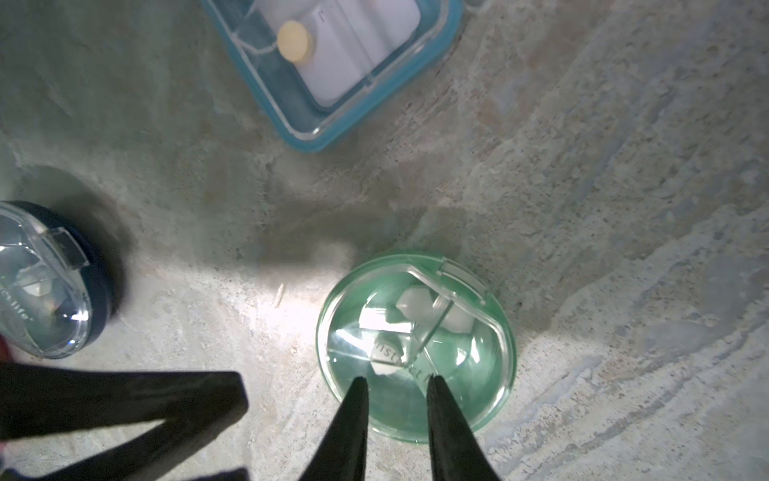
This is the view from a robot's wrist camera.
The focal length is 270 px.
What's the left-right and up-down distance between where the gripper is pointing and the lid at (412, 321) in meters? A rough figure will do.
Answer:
0.01 meters to the right / 0.01 meters up.
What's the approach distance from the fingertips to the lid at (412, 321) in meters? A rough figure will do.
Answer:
About 0.02 meters.
